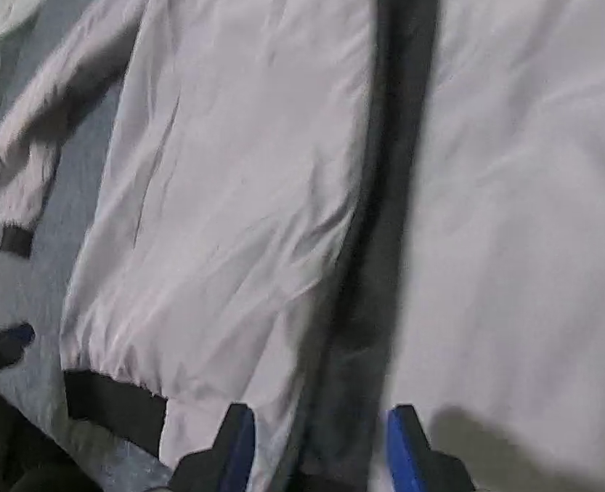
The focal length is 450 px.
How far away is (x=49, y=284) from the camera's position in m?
0.428

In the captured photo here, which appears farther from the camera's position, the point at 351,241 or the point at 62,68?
the point at 62,68

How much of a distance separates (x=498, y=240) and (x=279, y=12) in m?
0.194

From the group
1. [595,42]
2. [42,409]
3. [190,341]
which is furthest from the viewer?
[42,409]

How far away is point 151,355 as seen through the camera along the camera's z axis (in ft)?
0.796

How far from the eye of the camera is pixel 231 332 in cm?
20.5

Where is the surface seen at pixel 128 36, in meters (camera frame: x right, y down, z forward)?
(-0.165, -0.202, 0.376)

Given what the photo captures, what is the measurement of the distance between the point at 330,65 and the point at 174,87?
0.437 feet

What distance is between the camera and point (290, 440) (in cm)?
18.2

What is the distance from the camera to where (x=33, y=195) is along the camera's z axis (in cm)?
48.3

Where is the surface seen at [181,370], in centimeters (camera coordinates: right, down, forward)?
(-6.4, 6.4, 22.4)

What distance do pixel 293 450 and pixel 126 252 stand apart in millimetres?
181

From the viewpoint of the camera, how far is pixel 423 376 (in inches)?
6.40

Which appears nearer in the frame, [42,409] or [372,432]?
[372,432]

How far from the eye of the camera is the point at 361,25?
0.217 m

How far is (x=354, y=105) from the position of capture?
0.670ft

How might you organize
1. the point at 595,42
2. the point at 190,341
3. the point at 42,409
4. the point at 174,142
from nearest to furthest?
the point at 595,42
the point at 190,341
the point at 174,142
the point at 42,409

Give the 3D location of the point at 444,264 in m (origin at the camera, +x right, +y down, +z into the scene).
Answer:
(0.055, 0.006, 0.169)

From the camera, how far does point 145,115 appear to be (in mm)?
311

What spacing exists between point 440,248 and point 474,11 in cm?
12.2

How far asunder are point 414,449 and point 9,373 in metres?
0.568

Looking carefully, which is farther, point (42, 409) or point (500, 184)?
point (42, 409)

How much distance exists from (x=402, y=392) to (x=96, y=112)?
1.425ft
